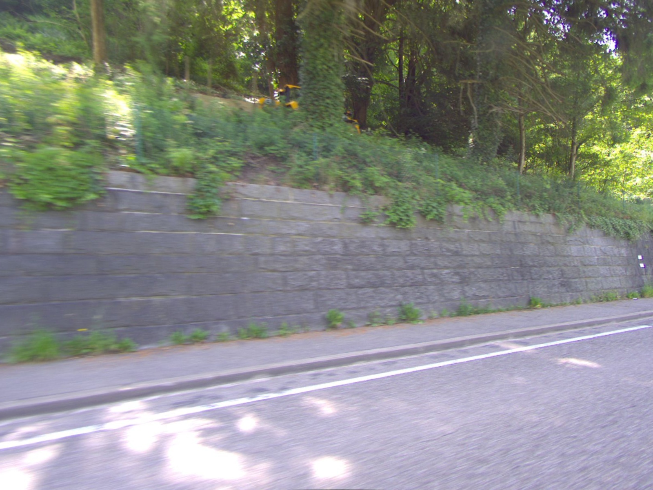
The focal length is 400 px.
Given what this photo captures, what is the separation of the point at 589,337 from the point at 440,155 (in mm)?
6171

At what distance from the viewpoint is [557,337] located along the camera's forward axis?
6.66 m

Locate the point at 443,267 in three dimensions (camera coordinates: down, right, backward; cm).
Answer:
(47, 252, -857)

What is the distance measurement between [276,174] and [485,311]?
17.2ft

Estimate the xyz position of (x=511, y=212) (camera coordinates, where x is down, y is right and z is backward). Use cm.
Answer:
(-81, 479, -1023)

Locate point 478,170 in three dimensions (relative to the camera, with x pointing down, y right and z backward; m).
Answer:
(-2.20, 4.70, -12.28)

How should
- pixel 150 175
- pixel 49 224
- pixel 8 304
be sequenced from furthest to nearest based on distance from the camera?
pixel 150 175, pixel 49 224, pixel 8 304

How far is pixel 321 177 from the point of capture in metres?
7.63

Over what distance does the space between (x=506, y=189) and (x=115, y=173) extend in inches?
384

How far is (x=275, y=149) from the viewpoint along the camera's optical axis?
8.05 meters

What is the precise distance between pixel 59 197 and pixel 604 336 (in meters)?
8.67

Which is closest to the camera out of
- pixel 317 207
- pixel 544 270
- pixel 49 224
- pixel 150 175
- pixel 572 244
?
pixel 49 224

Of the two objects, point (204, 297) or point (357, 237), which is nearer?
point (204, 297)

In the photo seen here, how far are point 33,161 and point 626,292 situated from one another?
1519cm

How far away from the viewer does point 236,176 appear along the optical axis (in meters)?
7.50

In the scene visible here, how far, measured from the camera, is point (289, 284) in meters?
6.88

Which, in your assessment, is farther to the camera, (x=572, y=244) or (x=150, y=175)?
(x=572, y=244)

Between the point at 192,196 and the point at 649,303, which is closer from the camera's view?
the point at 192,196

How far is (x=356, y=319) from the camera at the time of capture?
7.28m

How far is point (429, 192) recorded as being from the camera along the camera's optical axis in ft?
29.3

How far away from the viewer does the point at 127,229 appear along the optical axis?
5754 millimetres

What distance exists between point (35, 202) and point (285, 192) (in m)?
3.52

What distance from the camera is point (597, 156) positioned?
78.6ft
